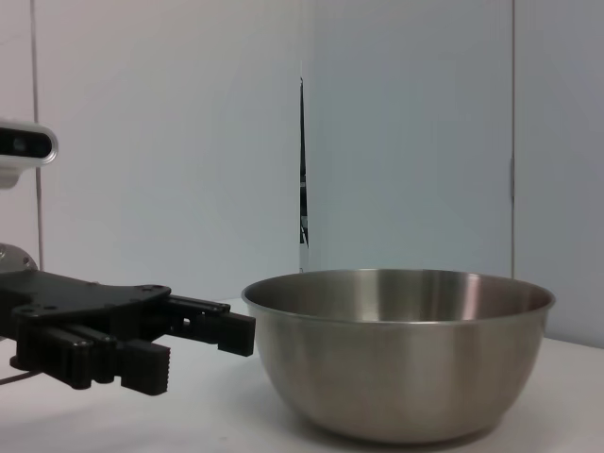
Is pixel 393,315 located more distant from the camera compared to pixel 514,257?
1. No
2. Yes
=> 1
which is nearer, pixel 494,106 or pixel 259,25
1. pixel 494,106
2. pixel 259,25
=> 1
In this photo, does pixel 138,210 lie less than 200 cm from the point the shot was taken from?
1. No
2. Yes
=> 2
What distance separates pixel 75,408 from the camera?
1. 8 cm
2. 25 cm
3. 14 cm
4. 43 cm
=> 4
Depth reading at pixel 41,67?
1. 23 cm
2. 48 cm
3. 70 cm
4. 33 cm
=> 3
